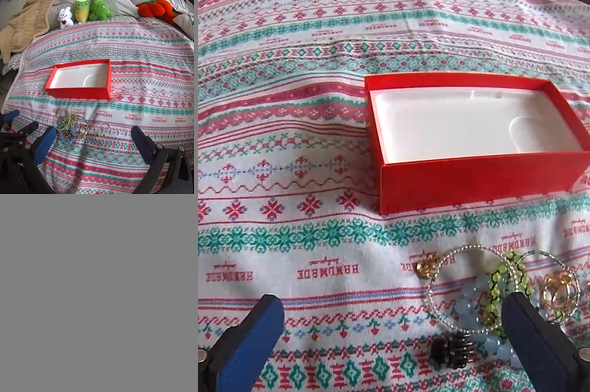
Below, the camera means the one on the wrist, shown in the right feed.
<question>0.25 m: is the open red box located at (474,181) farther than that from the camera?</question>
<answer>nope</answer>
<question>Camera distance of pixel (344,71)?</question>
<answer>Maybe 26.8 cm.</answer>
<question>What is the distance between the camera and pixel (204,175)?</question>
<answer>It's about 19.1 cm away.</answer>
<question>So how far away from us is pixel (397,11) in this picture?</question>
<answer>Its depth is about 34.5 cm.</answer>
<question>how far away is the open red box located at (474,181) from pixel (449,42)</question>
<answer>About 23.0 cm.</answer>
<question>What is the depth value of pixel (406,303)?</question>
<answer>Looks like 17.4 cm.</answer>
